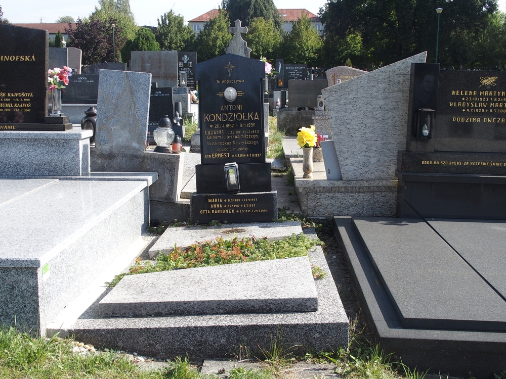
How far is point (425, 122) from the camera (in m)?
5.016
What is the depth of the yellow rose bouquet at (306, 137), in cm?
581.6
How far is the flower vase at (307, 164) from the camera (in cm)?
575.4
